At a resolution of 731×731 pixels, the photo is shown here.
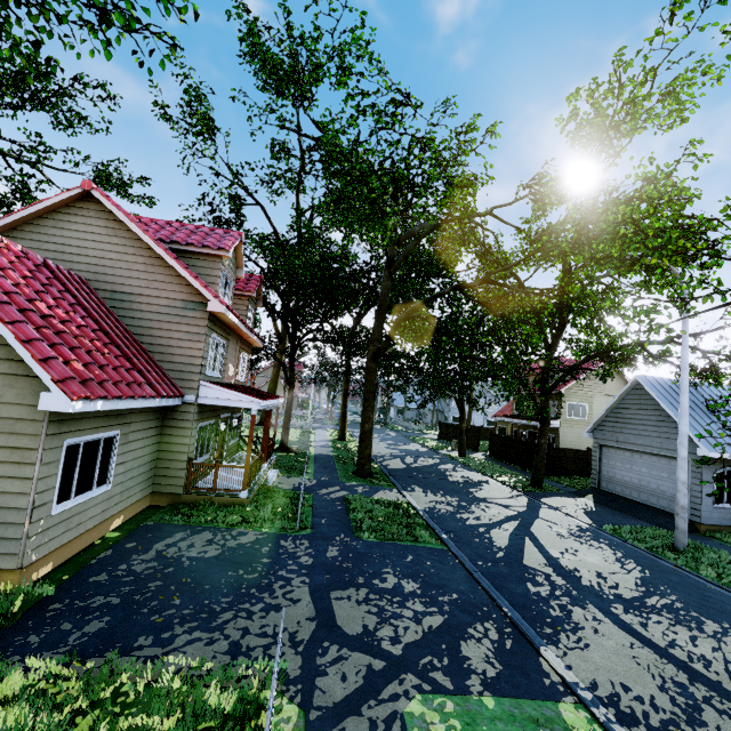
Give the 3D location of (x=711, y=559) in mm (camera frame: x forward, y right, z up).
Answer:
(11906, 11255, -6307)

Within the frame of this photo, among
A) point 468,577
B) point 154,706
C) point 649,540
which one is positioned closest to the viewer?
point 154,706

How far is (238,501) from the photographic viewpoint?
11.5 metres

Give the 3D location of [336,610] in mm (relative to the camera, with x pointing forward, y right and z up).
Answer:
(6781, -540, -4546)

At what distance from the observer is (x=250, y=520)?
1043 cm

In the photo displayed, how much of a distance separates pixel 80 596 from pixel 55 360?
407cm

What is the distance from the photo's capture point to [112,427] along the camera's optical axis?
336 inches

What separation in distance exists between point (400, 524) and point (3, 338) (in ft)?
36.4

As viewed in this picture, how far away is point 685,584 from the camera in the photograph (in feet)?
32.6

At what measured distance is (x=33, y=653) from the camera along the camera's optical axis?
15.9ft

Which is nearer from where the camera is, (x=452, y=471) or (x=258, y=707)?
(x=258, y=707)

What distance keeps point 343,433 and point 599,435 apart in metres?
20.4

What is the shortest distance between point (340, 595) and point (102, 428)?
20.6 feet

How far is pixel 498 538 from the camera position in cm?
1198

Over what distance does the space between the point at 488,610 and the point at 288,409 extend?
17981mm

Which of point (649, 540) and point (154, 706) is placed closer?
point (154, 706)

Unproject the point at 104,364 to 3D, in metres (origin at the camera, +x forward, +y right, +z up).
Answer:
(8.06, -5.76, 0.01)

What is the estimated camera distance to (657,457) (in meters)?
17.1

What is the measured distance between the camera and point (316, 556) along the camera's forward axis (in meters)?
8.94

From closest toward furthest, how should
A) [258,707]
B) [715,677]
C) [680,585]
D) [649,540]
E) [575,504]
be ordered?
[258,707], [715,677], [680,585], [649,540], [575,504]

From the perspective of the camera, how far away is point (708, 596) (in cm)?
930

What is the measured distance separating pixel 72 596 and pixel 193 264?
31.3 feet

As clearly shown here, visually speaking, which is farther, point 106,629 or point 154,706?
point 106,629
